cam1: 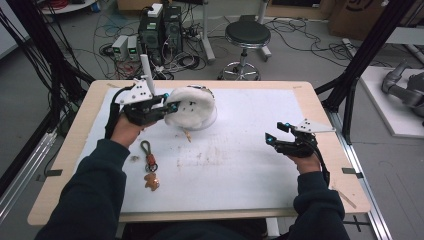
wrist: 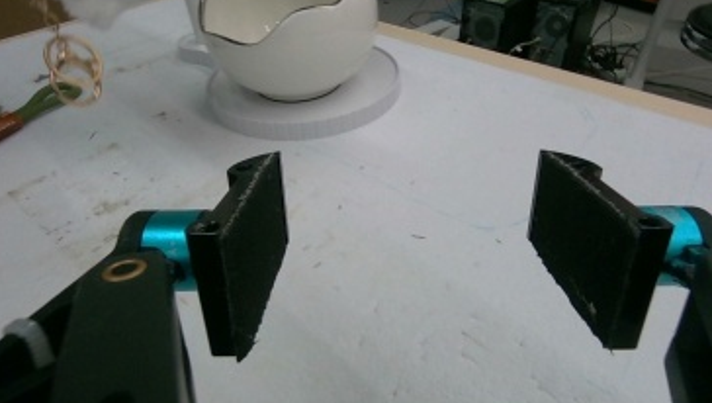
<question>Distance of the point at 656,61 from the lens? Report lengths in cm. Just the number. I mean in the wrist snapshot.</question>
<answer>174.2</answer>
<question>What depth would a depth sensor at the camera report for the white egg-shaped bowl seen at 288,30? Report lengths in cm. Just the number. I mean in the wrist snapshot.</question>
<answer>27.6</answer>
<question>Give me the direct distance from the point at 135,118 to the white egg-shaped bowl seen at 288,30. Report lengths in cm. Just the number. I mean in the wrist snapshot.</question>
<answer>16.9</answer>
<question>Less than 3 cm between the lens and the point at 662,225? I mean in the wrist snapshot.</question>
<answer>no</answer>
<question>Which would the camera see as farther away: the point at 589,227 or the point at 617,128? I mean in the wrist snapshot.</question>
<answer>point at 617,128</answer>
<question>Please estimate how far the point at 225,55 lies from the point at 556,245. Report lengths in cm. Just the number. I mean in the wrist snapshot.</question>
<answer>27.2</answer>
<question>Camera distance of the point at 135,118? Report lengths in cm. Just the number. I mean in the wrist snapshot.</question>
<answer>36.2</answer>
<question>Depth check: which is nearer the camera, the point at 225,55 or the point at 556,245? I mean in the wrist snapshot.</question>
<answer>point at 556,245</answer>
